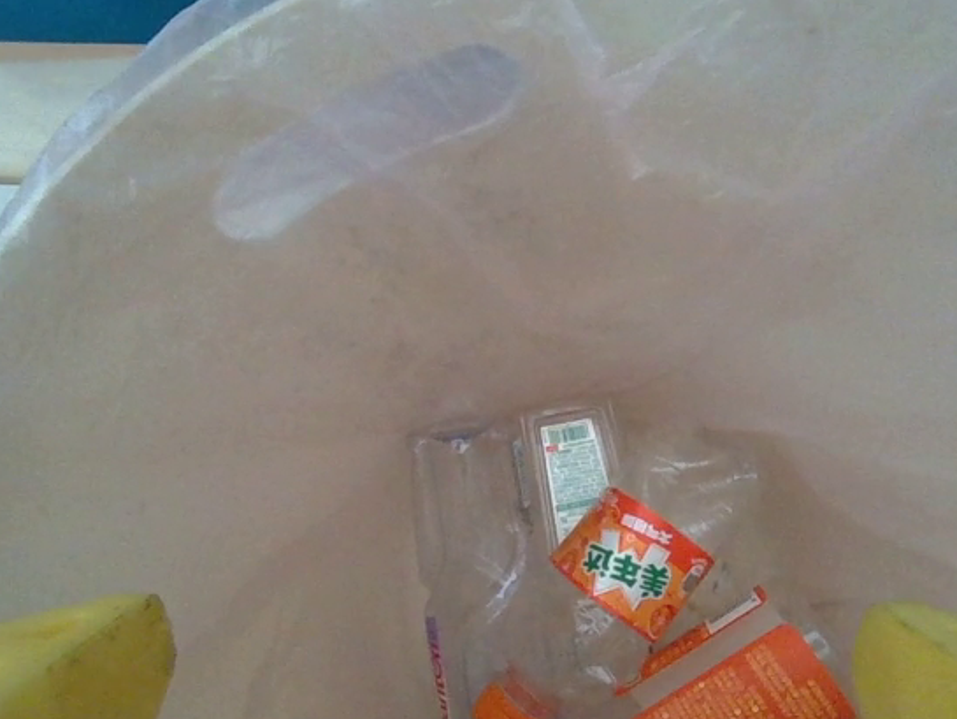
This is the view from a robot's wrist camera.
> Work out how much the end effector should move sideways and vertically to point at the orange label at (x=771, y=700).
Adjust 9.6 cm right and 14.3 cm down.
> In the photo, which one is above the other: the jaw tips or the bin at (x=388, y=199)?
The bin at (x=388, y=199) appears above the jaw tips in the photo.
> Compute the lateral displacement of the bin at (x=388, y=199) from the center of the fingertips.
My estimate is 3.5 cm left.
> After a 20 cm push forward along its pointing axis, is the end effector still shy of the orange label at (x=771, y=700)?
No.
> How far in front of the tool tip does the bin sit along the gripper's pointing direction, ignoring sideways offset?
The bin: 13.4 cm.
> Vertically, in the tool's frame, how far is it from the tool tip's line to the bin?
3.0 cm up.
